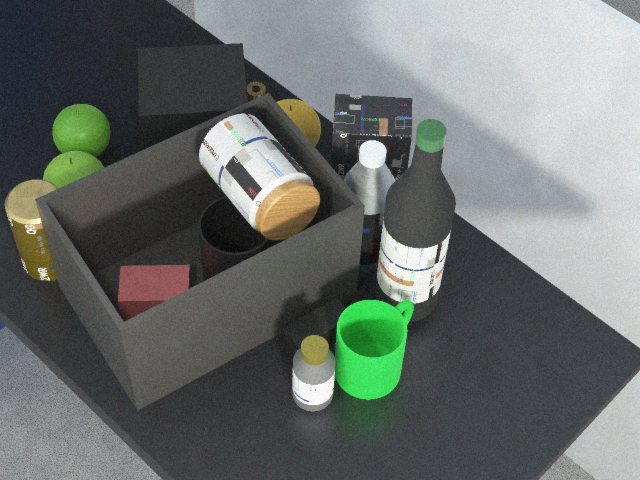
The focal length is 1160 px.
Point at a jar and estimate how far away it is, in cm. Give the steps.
Location: (259, 177)
Edge pixels: (214, 127), (303, 227)
Span in pixels = √((303 - 214)² + (227 - 127)²) = 134 px
Physical span ≈ 15.1 cm
Depth = focal length · physical span / span in pixels = 1160 · 15.1 / 134 = 130.7 cm
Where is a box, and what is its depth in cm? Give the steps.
Location: (187, 87)
Edge pixels: (138, 98), (246, 92)
Span in pixels = √((246 - 138)² + (98 - 92)²) = 108 px
Physical span ≈ 13.7 cm
Depth = focal length · physical span / span in pixels = 1160 · 13.7 / 108 = 147.1 cm
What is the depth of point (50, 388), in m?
2.36
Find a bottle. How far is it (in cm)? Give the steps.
Location: (417, 227)
Edge pixels: (384, 213), (451, 226)
Span in pixels = √((451 - 384)² + (226 - 213)²) = 68 px
Physical span ≈ 7.5 cm
Depth = focal length · physical span / span in pixels = 1160 · 7.5 / 68 = 127.9 cm
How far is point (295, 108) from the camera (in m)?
1.49
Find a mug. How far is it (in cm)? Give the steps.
Location: (371, 339)
Edge pixels: (359, 397), (378, 301)
Span in pixels = √((378 - 359)² + (397 - 301)²) = 98 px
Physical span ≈ 11.2 cm
Depth = focal length · physical span / span in pixels = 1160 · 11.2 / 98 = 132.6 cm
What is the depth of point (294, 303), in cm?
134.3
